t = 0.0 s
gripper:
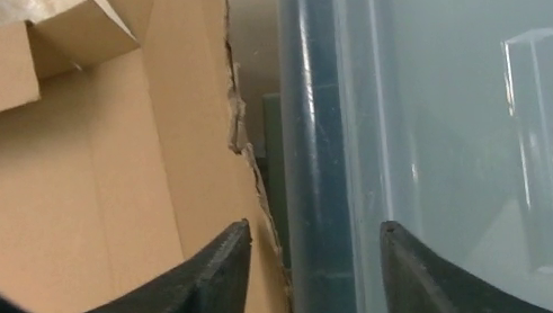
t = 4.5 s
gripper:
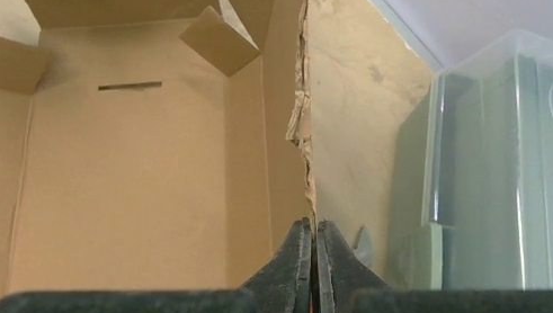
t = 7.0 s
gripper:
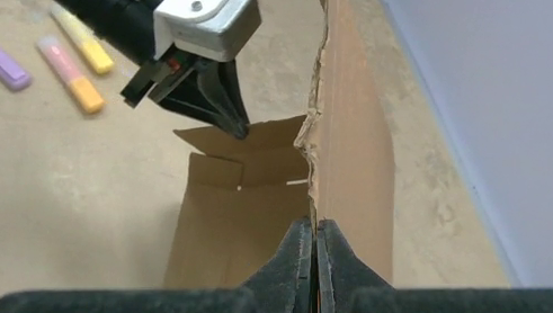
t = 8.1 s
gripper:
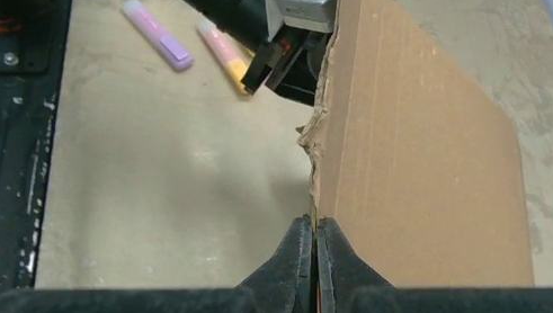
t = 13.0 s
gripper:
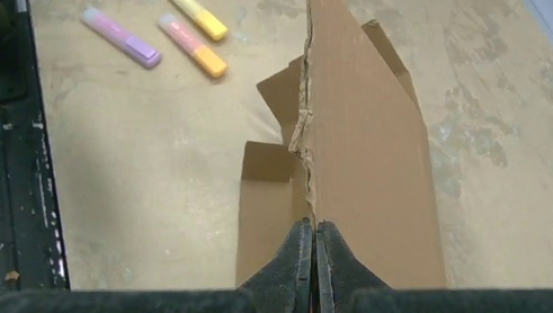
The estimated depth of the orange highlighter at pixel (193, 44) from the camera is 634 millimetres.
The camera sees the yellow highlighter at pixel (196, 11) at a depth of 654 millimetres.
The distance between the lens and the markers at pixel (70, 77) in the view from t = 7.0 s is 588 millimetres.
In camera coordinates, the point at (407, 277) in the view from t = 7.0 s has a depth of 614 millimetres.
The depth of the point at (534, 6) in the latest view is 733 millimetres.
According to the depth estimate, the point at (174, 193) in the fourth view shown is 515 millimetres from the camera.
